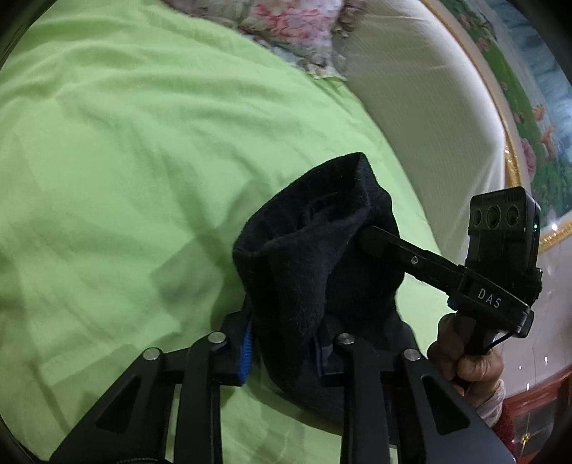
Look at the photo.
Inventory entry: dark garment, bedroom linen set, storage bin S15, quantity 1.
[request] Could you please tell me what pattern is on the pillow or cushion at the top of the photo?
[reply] It has a floral pattern in pink and pale tones.
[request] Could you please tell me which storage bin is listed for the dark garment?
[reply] The dark garment is listed under storage bin S15.
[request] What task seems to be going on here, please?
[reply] Handling dark fabric on a bed
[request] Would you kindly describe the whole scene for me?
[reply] A wrist or hand-held camera looks down at a bed covered with a light green sheet, where black gripper fingers are at a bunched-up piece of dark fabric. On the right, a hand holds another black device, with a pale headboard behind it. A floral pillow or cushion lies at the top of the view.
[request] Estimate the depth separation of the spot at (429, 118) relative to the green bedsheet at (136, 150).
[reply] Roughly 35.0 centimeters
